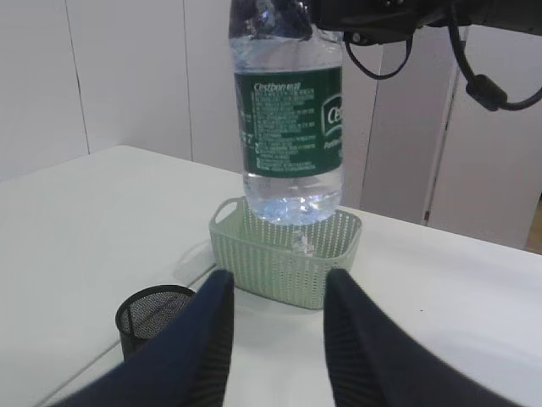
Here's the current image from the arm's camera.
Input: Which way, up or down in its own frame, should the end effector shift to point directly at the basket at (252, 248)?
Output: Down
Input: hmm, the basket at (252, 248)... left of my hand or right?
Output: Left
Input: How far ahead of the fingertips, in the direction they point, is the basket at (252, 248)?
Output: 15.1 inches
